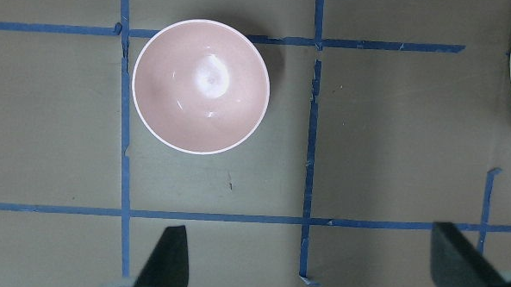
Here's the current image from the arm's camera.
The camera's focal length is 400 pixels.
What's the distance between the gripper's fingertips and the pink bowl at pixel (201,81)? Reply in plain English. Answer: I'd put it at 0.36 meters.
